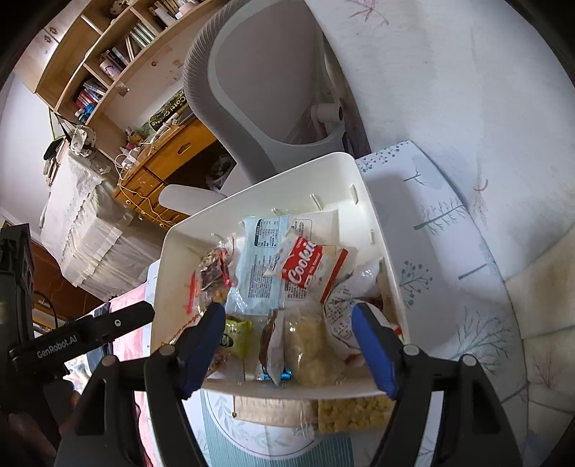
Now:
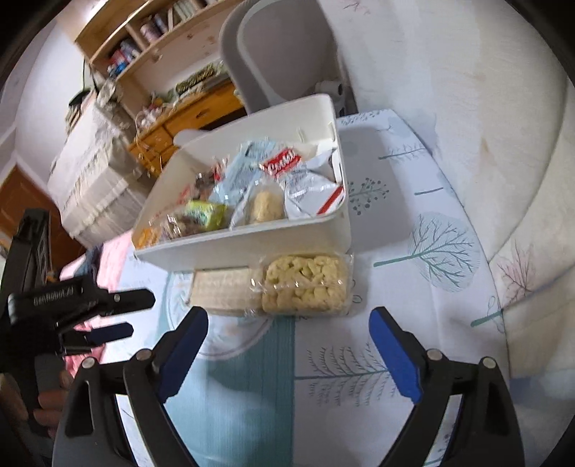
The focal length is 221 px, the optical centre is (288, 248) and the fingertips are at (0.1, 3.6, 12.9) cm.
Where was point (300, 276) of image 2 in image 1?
[355, 405]
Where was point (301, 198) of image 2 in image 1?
[348, 336]
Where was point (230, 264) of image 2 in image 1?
[275, 396]
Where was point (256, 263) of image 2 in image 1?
[304, 399]
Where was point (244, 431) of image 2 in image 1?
out of view
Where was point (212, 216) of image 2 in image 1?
[238, 339]
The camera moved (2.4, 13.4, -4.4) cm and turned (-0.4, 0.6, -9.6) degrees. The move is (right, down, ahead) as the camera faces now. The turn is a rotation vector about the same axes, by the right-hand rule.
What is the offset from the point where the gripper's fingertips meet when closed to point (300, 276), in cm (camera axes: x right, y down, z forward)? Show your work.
Match in image 1: (355, 405)
Lens distortion: too large to triangulate
Estimated depth ≈ 21.6 cm
Right of the camera = (x - centre x) · depth / focal length = (300 - 288) · 21.6 / 221 = 1.2 cm
Down from the camera = (y - centre y) · depth / focal length = (276 - 248) · 21.6 / 221 = 2.7 cm
From the fingertips = (right, down, depth) - fingertips = (1.2, 2.7, 21.6) - (0.1, 3.6, 12.9) = (1.1, -0.9, 8.7) cm
Between the fingers? no
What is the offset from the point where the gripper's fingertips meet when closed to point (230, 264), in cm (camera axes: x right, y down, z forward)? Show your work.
Match in image 1: (275, 396)
Lens distortion: too large to triangulate
Estimated depth ≈ 26.9 cm
Right of the camera ≈ -7.3 cm
Down from the camera ≈ 2.1 cm
From the fingertips = (right, down, depth) - fingertips = (-7.3, 2.1, 26.9) - (0.1, 3.6, 12.9) = (-7.4, -1.5, 14.0) cm
Between the fingers? no
